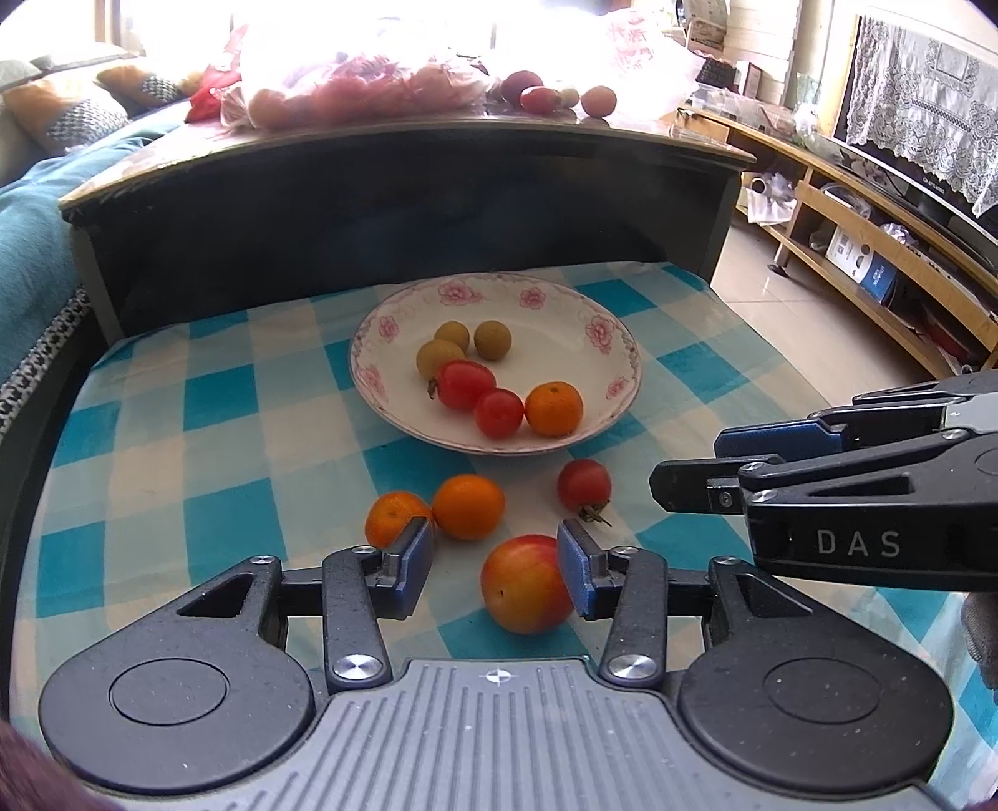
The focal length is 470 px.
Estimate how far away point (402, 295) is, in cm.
32.1
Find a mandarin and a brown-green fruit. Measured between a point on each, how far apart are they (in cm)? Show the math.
Mandarin: at (552, 409), depth ≈ 25.1 cm
Brown-green fruit: at (493, 339), depth ≈ 30.5 cm
Offset in the image plane ≈ 5.8 cm
Depth offset = 30.5 - 25.1 = 5.4 cm
Total distance = √(offset in the image plane² + depth offset²) = √(5.8² + 5.4²) = 7.9 cm
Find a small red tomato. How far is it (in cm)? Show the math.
Position in the image: (497, 409)
Edge pixels: (499, 388), (499, 438)
Apparent span = 438 - 388 = 50 px
Physical span ≈ 2.7 cm
Depth = focal length · physical span / apparent span = 470 · 2.7 / 50 = 25.4 cm
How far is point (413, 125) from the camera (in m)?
0.280
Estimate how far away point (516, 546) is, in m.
0.187
